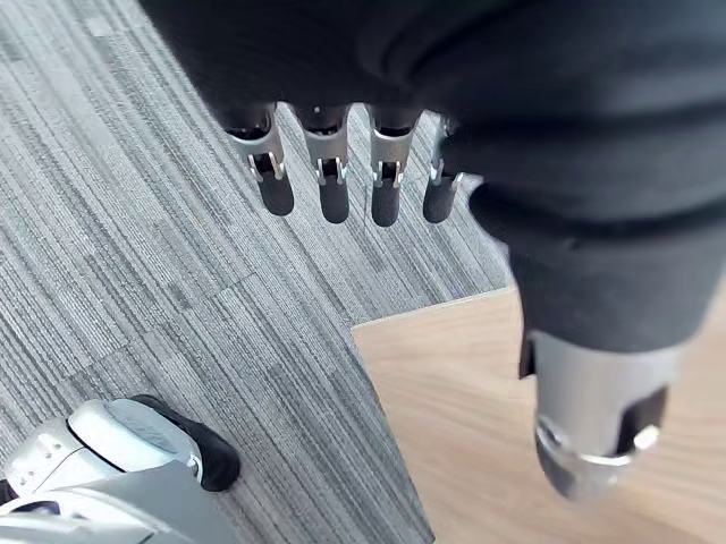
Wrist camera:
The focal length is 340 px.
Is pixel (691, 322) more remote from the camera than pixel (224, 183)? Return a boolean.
false

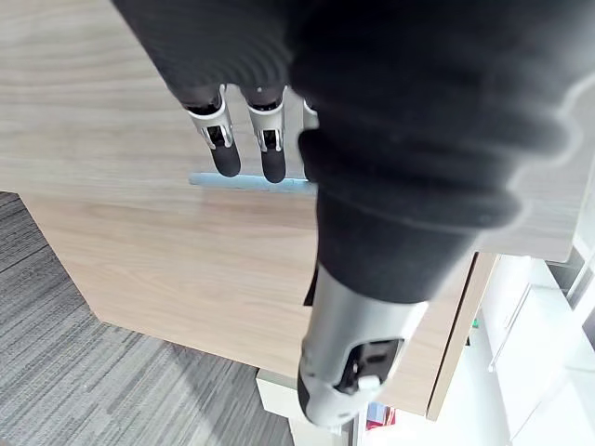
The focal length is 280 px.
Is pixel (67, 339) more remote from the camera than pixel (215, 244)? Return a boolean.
true

